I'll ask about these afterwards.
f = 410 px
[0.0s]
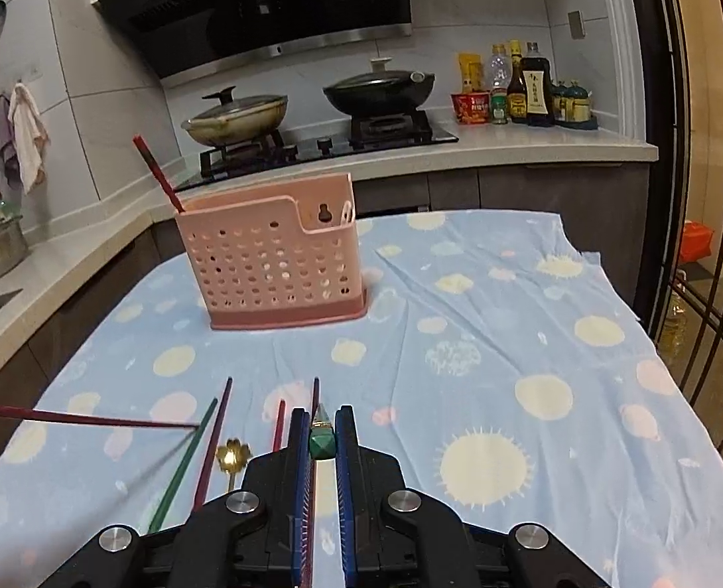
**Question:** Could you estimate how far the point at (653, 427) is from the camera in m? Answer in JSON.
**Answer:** {"result_m": 0.251}

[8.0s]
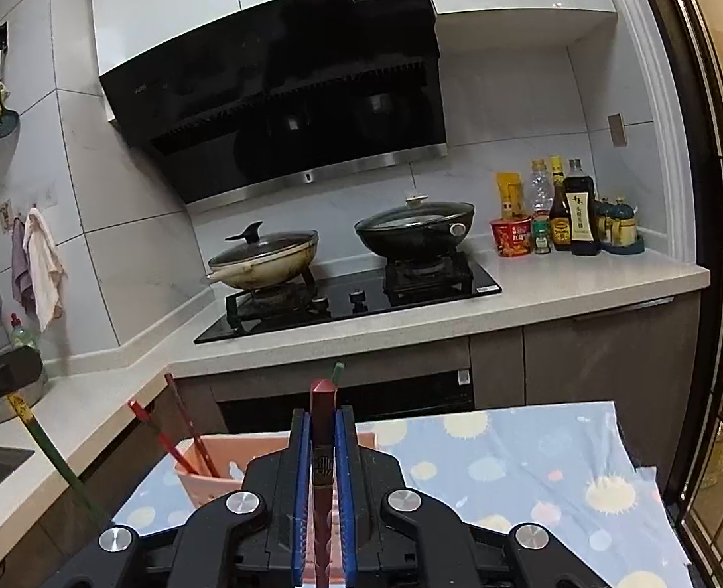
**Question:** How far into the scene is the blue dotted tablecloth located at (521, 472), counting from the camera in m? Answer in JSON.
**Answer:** {"result_m": 0.432}

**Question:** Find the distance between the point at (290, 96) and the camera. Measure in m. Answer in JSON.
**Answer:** {"result_m": 1.027}

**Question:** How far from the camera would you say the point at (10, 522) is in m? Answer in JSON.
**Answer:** {"result_m": 0.351}

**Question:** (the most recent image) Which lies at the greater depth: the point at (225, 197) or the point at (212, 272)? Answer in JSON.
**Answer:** {"result": "point at (225, 197)"}

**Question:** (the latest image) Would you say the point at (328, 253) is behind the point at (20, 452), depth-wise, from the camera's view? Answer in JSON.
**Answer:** {"result": true}

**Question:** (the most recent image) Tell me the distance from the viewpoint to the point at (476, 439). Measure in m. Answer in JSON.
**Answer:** {"result_m": 0.510}

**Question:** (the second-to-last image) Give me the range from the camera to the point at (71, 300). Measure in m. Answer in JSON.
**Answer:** {"result_m": 0.614}

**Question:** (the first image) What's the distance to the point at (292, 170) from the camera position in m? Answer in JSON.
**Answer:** {"result_m": 0.916}

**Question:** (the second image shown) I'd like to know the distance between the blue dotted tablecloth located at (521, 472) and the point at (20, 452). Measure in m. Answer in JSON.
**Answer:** {"result_m": 0.840}

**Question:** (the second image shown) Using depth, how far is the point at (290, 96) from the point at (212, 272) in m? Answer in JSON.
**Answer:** {"result_m": 0.529}

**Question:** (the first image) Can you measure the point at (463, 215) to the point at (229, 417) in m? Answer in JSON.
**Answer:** {"result_m": 0.464}

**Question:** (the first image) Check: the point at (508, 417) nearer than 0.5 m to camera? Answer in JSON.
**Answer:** {"result": true}

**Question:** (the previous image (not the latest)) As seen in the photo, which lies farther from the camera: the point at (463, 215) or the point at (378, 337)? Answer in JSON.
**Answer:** {"result": "point at (463, 215)"}

